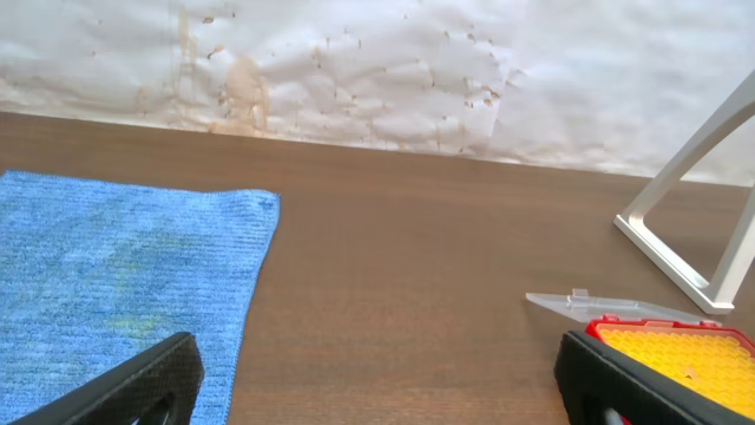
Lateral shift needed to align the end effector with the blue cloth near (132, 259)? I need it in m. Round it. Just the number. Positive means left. 0.22
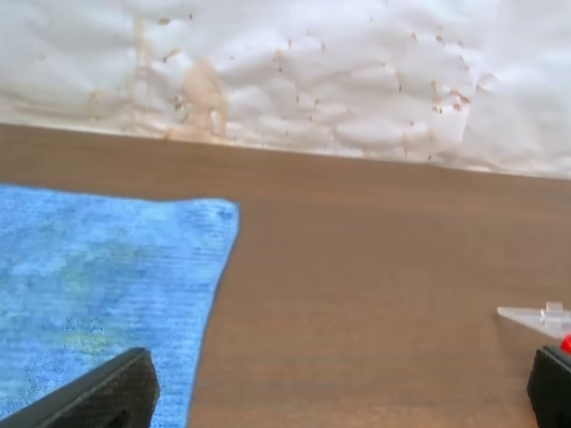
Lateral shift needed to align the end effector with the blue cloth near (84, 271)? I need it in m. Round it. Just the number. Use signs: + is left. 0.22
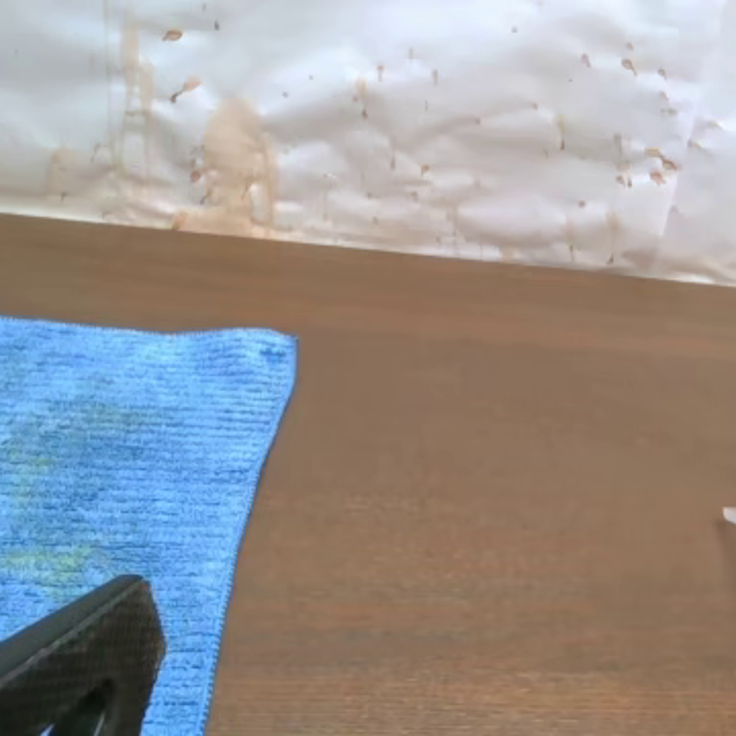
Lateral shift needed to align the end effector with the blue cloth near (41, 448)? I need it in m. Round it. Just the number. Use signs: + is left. 0.22
